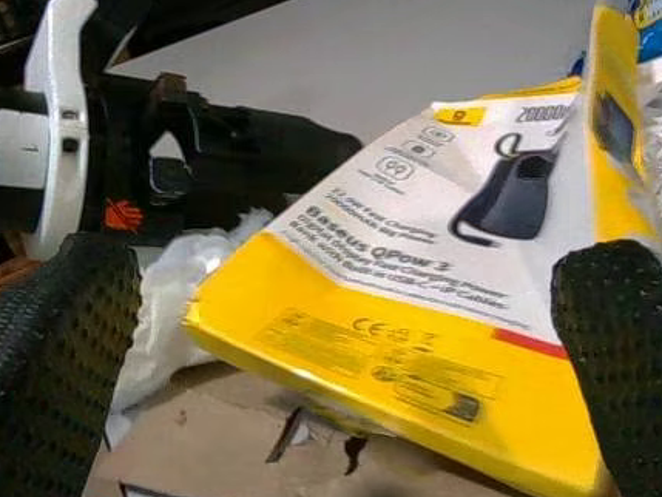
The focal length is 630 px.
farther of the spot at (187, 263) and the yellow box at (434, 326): the spot at (187, 263)
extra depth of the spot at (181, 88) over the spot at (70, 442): 13 cm
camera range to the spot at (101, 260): 9 cm
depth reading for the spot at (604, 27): 23 cm
